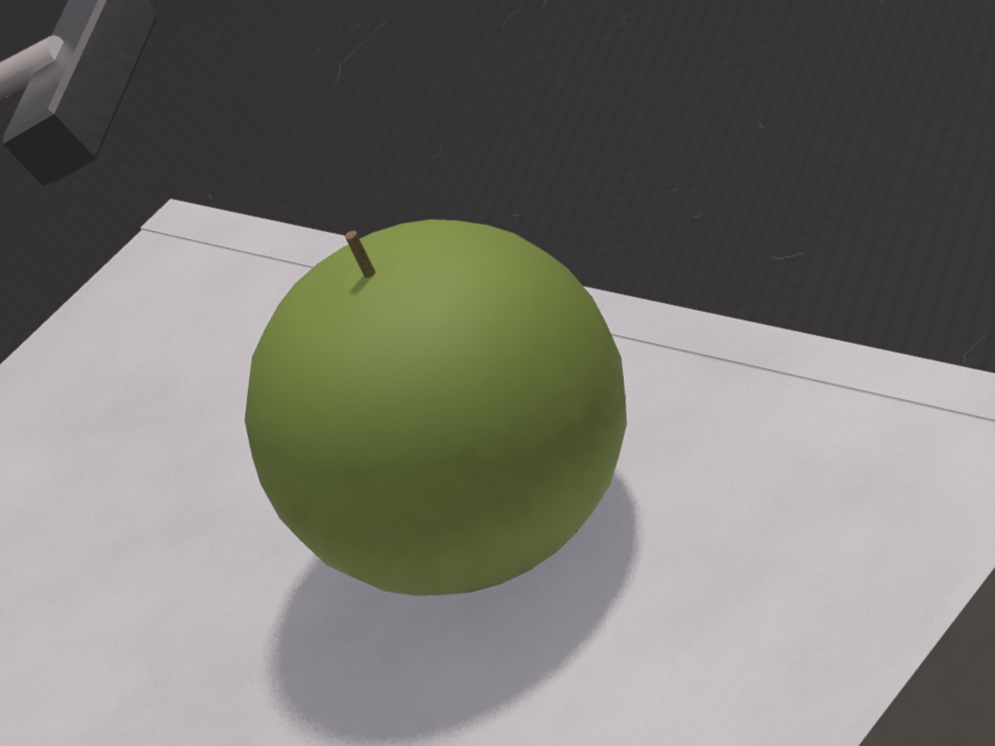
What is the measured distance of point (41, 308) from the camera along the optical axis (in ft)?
4.816

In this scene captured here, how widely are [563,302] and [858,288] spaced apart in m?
0.669

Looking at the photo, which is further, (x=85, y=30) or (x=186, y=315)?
(x=85, y=30)

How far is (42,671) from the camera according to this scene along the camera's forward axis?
2.115ft

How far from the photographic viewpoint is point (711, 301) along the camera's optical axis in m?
1.266

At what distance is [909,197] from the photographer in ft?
4.173

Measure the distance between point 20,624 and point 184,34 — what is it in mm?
1013

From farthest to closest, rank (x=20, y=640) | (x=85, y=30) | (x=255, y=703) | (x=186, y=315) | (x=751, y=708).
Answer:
(x=85, y=30), (x=186, y=315), (x=20, y=640), (x=255, y=703), (x=751, y=708)

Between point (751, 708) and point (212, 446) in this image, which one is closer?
point (751, 708)

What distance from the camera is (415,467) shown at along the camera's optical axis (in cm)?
56.5

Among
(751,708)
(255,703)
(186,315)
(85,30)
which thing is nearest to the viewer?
(751,708)

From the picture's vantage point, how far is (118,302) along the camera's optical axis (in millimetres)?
752

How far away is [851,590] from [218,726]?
13.7cm

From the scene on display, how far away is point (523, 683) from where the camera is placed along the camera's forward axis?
1.916ft

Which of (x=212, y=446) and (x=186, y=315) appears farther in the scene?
(x=186, y=315)

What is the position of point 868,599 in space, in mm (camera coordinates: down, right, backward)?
(44, 72, -566)

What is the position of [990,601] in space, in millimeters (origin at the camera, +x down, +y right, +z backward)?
(44, 95, -562)

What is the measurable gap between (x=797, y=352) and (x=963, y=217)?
63.2 cm

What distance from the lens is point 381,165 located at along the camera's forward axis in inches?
57.24

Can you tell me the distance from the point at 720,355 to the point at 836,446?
0.047 metres

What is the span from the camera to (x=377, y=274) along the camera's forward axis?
58.1 centimetres

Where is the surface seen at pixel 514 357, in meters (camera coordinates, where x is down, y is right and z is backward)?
(-0.003, 0.003, -0.569)

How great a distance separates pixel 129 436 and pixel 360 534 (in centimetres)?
14.2
